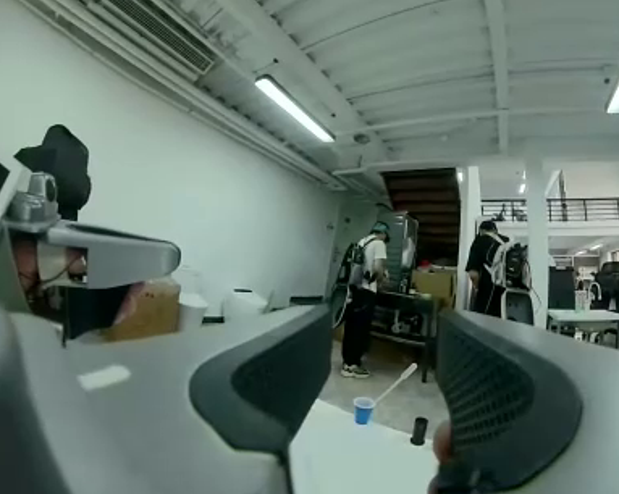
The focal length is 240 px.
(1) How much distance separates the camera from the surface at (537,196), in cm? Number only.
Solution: 194.2
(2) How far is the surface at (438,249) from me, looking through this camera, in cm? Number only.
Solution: 417.0
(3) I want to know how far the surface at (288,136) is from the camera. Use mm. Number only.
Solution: 3565
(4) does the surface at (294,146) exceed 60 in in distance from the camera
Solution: Yes.
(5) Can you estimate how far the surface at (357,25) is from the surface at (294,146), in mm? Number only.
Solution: 2557
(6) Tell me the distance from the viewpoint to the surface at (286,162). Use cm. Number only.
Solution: 379.7
